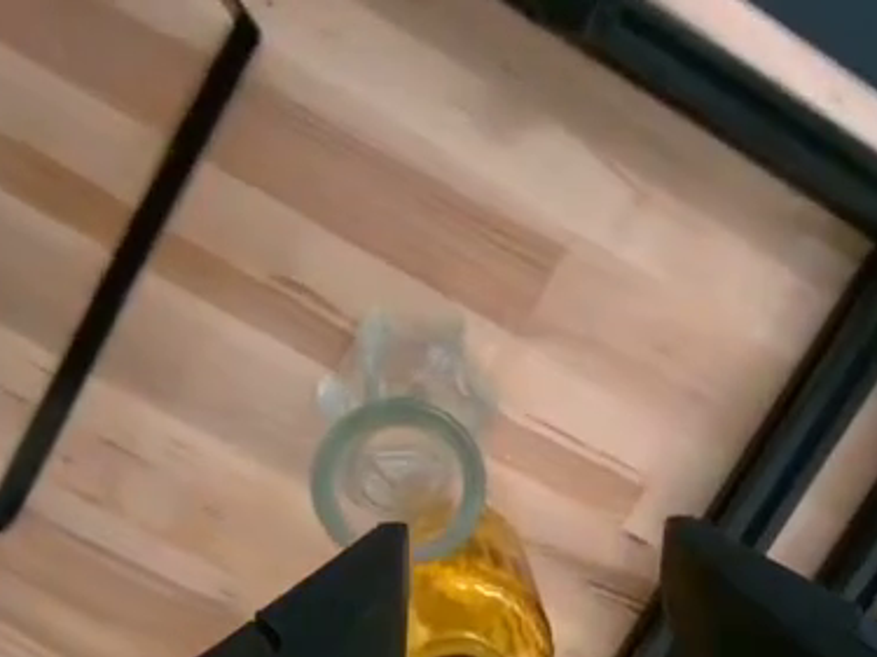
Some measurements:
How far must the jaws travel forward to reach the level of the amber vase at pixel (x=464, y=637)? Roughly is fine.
About 82mm, forward only.
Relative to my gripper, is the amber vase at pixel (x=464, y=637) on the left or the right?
Left, as far as I can tell.
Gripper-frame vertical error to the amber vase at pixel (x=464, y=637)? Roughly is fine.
About 76mm down.
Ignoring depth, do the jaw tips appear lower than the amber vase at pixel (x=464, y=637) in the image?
No.
